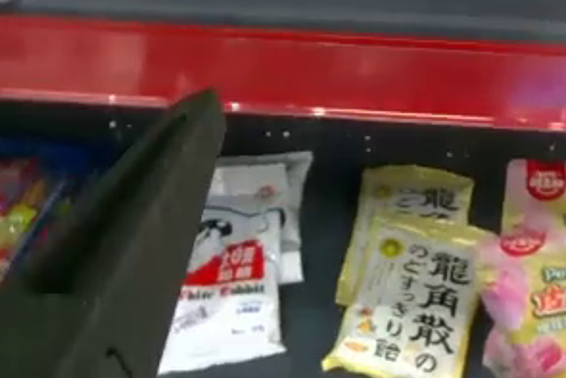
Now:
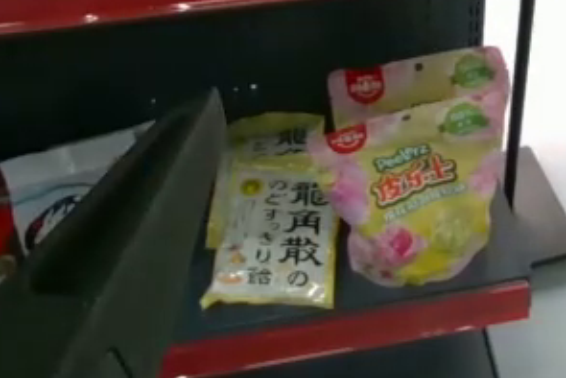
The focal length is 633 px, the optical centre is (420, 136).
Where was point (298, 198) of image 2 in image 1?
[437, 271]
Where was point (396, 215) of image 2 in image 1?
[551, 328]
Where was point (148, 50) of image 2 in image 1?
hidden
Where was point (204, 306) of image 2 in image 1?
[324, 368]
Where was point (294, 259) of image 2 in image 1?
[425, 340]
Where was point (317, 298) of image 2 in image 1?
out of view
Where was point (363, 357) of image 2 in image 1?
out of view
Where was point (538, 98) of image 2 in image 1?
out of view
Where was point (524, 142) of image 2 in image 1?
out of view
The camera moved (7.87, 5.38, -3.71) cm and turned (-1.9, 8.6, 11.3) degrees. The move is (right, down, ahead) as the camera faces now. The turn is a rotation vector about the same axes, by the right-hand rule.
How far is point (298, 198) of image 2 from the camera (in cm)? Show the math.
Match in image 1: (437, 271)
Lens distortion: small
Corrected for the turn = (437, 271) rotated by (1.9, -8.6, -11.3) degrees = (367, 253)
Disparity in x = 367 - 298 = 69 px
Pixels from centre = 367 - 420 = -53 px
Depth = (focal length · move right - pixels from centre · move ahead) / disparity = (633 · 7.87 - (-53) · (-3.71)) / 69 = (4981.71 - 196.63) / 69 = 4785.08 / 69 = 69.3 cm
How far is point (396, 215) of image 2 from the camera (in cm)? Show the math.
Match in image 1: (551, 328)
Lens distortion: small
Corrected for the turn = (551, 328) rotated by (1.9, -8.6, -11.3) degrees = (486, 282)
Disparity in x = 486 - 396 = 90 px
Pixels from centre = 486 - 420 = 66 px
Depth = (focal length · move right - pixels from centre · move ahead) / disparity = (633 · 7.87 - 66 · (-3.71)) / 90 = (4981.71 - (-244.86)) / 90 = 5226.57 / 90 = 58.1 cm
